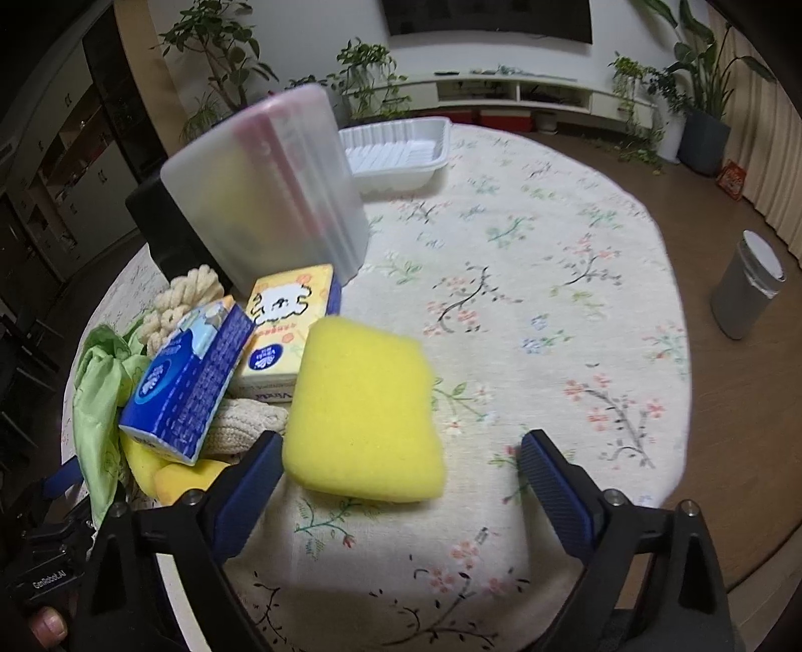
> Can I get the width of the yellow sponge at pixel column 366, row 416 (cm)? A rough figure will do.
5 cm.
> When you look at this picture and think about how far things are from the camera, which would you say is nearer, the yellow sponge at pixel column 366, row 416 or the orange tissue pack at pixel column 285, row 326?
The yellow sponge.
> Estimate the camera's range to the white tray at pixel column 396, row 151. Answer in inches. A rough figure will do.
13 in.
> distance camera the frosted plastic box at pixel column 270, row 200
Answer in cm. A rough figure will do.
14 cm.
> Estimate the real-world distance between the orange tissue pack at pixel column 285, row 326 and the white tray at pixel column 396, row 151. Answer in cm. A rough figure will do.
31 cm.
